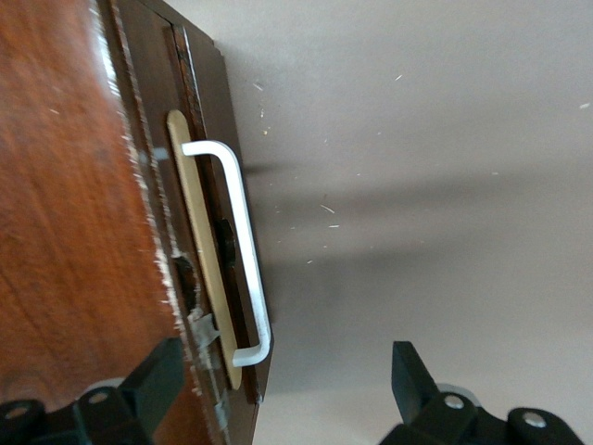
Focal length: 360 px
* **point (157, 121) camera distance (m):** 0.195
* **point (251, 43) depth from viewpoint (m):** 0.348
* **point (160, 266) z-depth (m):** 0.191
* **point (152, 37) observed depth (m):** 0.196
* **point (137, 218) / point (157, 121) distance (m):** 0.054
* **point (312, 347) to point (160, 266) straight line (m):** 0.303
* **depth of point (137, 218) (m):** 0.183
